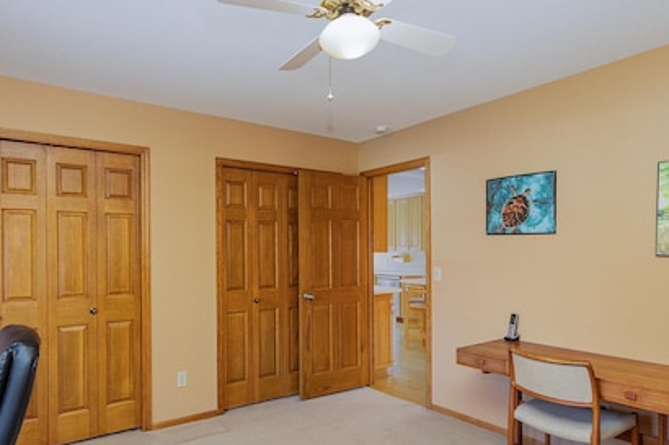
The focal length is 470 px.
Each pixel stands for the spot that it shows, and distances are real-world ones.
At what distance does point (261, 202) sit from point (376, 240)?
1501 millimetres

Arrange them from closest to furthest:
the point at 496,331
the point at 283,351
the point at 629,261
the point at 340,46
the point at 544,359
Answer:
the point at 340,46 < the point at 544,359 < the point at 629,261 < the point at 496,331 < the point at 283,351

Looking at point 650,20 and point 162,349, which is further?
point 162,349

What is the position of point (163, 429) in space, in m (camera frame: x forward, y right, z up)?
(3.35, -1.28, -1.56)

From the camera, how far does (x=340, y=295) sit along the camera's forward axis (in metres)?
4.42

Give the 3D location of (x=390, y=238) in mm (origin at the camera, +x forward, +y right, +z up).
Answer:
(9703, 1145, -371)

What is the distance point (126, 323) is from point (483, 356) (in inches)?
99.3

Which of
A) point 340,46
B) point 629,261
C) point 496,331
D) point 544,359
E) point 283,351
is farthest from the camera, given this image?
point 283,351

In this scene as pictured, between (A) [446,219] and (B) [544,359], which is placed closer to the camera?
(B) [544,359]

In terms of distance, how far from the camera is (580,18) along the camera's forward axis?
2395mm

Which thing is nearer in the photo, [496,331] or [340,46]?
[340,46]

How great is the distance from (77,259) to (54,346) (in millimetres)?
606

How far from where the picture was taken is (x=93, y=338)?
3.22m

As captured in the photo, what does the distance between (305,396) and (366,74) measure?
2721 millimetres

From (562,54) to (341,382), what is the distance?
3156 mm

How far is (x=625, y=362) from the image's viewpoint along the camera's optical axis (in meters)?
2.65

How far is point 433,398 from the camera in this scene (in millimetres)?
3855

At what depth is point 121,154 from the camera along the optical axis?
3439mm

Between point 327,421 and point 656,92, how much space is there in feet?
9.97

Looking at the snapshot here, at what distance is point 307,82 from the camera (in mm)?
3122

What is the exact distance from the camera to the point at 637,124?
2803mm

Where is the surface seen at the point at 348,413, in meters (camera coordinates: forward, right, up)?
(3.76, 0.11, -1.59)

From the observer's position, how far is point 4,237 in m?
2.95
